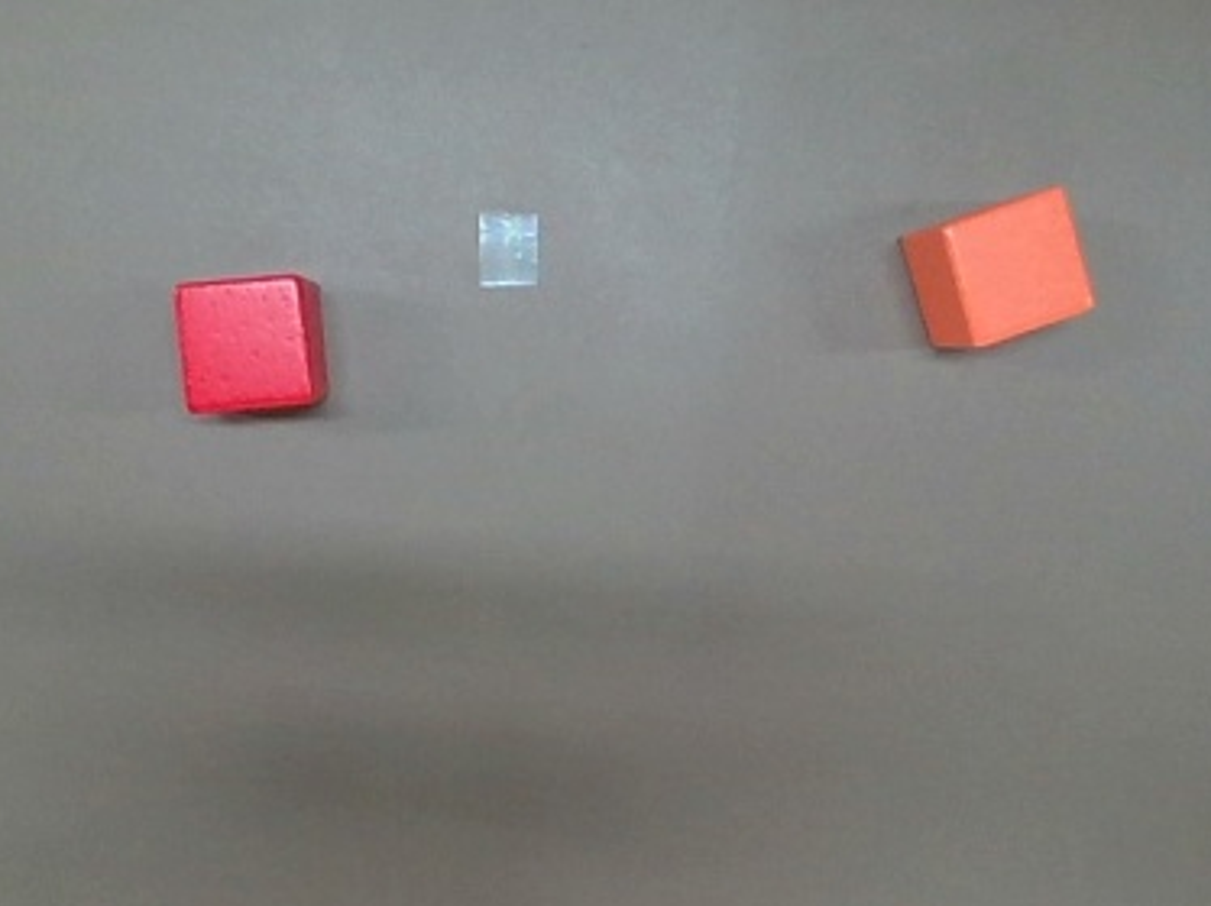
[request] How far should the jaws open to grab the red block at pixel (x=254, y=354)? Measure in m.
[reply] 0.054 m.
